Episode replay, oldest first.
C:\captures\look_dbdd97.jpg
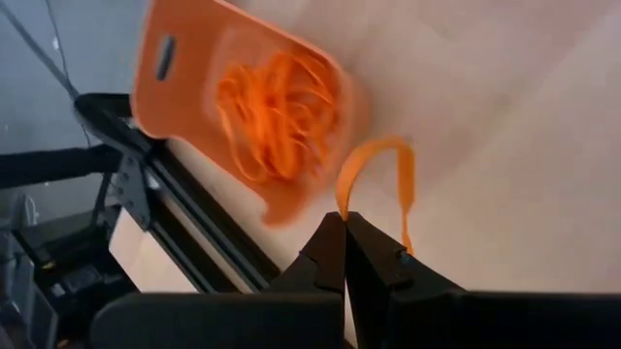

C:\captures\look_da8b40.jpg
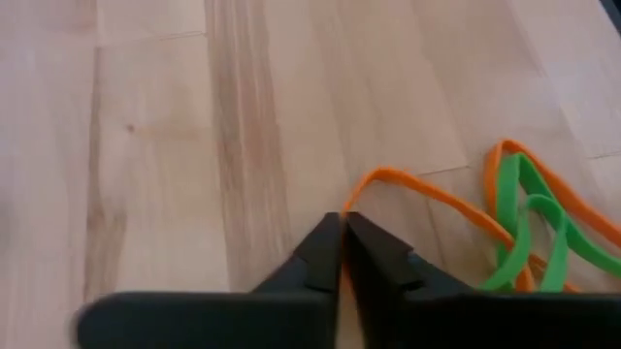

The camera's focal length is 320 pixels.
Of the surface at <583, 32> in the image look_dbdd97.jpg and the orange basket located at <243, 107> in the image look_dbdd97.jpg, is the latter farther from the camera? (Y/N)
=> Y
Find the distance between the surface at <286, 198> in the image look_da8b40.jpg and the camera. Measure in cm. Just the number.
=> 11.2
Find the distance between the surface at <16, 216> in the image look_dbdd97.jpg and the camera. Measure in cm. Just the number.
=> 253.2
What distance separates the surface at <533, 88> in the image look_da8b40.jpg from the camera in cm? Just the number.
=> 12.9
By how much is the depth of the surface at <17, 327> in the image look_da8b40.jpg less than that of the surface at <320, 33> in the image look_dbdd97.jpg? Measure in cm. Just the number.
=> 10.9
